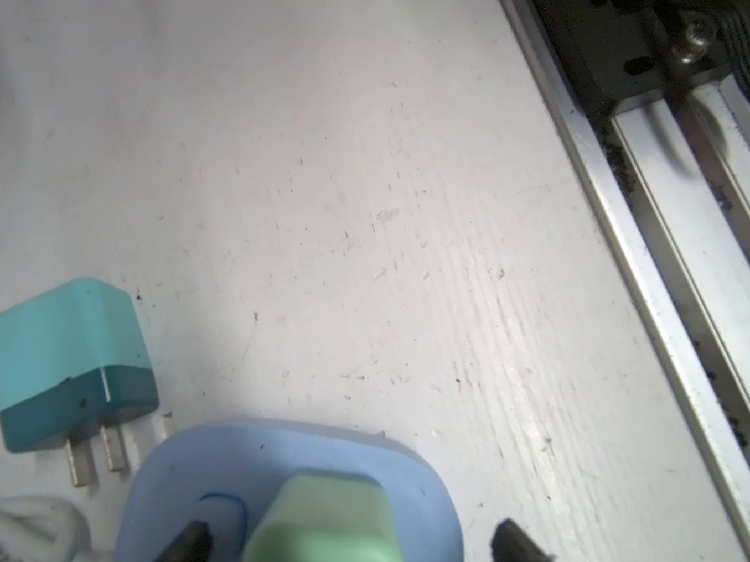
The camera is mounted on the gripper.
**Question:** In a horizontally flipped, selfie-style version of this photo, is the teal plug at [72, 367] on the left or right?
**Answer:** Right

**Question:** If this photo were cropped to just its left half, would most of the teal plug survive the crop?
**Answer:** Yes

